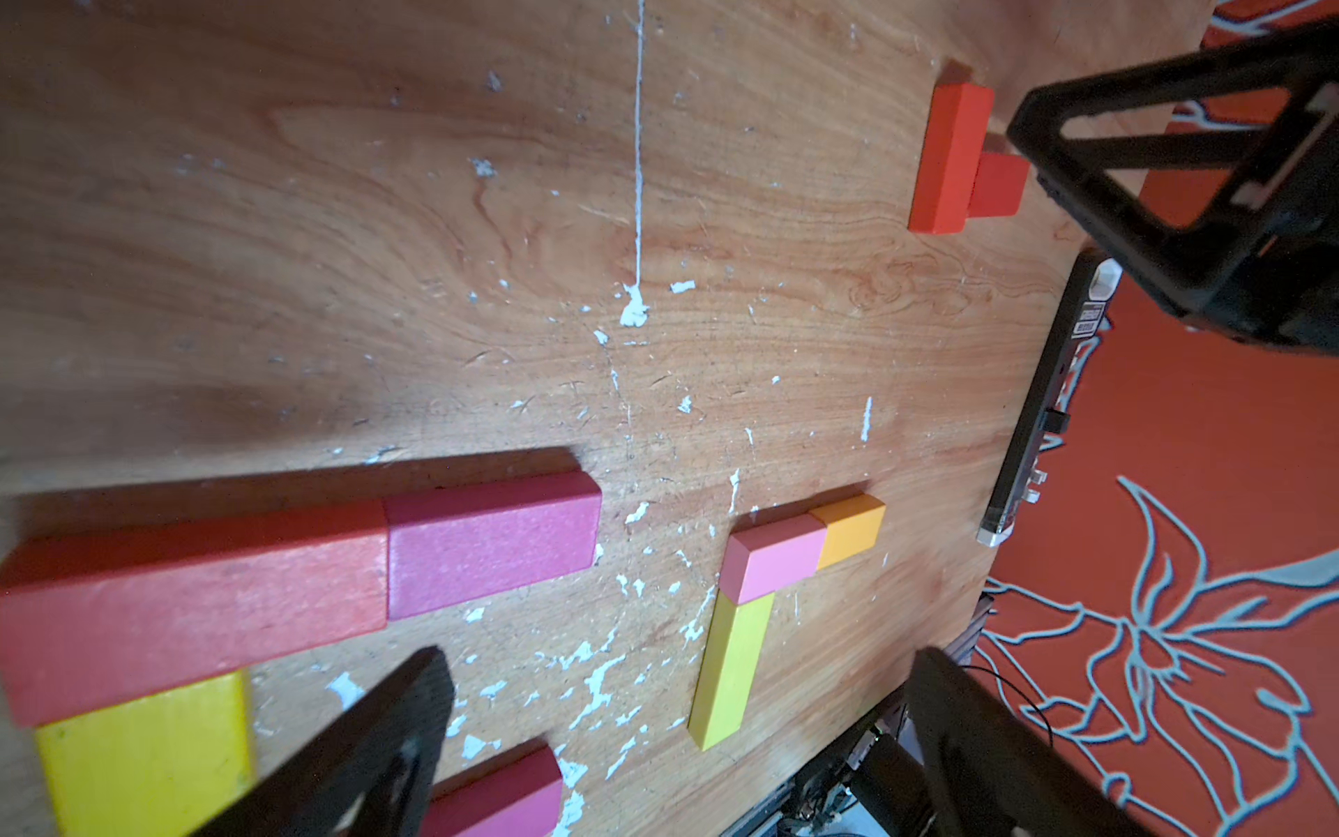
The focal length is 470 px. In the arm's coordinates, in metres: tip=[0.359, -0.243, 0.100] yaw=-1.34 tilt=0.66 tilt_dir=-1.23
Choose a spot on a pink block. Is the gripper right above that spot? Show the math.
Pink block: pixel (490, 538)
Spot straight below the gripper: (547, 514)
Gap right in the picture ≈ -0.017 m
Gap up in the picture ≈ -0.001 m
Picture right, in the arm's axes = (cos(yaw), sin(yaw)) = (cos(-1.34), sin(-1.34)) = (0.229, -0.973)
Picture up, in the arm's axes = (-sin(yaw), cos(yaw)) = (0.973, 0.229)
Move = gap right × picture right + gap up × picture up = -0.017 × (0.229, -0.973) + (-0.001) × (0.973, 0.229) = (-0.005, 0.016) m
New position = tip + move = (0.359, -0.243) + (-0.005, 0.016) = (0.354, -0.227) m
Length of the move = √((-0.005)² + 0.016²) = 0.017 m
Lined up (within 0.02 m)? 0.017 < 0.02, so yes
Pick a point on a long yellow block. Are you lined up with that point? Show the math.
Long yellow block: pixel (736, 632)
Spot straight below the gripper: (547, 514)
Gap right in the picture ≈ 0.088 m
Gap up in the picture ≈ -0.105 m
Picture right, in the arm's axes = (cos(yaw), sin(yaw)) = (cos(-1.34), sin(-1.34)) = (0.229, -0.973)
Picture up, in the arm's axes = (-sin(yaw), cos(yaw)) = (0.973, 0.229)
Move = gap right × picture right + gap up × picture up = 0.088 × (0.229, -0.973) + (-0.105) × (0.973, 0.229) = (-0.082, -0.110) m
New position = tip + move = (0.359, -0.243) + (-0.082, -0.110) = (0.277, -0.353) m
Length of the move = √((-0.082)² + (-0.110)²) = 0.137 m
Lined up (within 0.02 m)? 0.137 ≥ 0.02, so no
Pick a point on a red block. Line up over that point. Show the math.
Red block: pixel (132, 612)
Spot straight below the gripper: (547, 514)
Gap right in the picture ≈ -0.083 m
Gap up in the picture ≈ 0.012 m, after correcting for the viewing angle (in raw pixels, the point is below the landing spot)
Picture right, in the arm's axes = (cos(yaw), sin(yaw)) = (cos(-1.34), sin(-1.34)) = (0.229, -0.973)
Picture up, in the arm's axes = (-sin(yaw), cos(yaw)) = (0.973, 0.229)
Move = gap right × picture right + gap up × picture up = -0.083 × (0.229, -0.973) + 0.012 × (0.973, 0.229) = (-0.007, 0.084) m
New position = tip + move = (0.359, -0.243) + (-0.007, 0.084) = (0.352, -0.159) m
Length of the move = √((-0.007)² + 0.084²) = 0.084 m
Lined up before moving (within 0.02 m)? 0.084 ≥ 0.02, so no
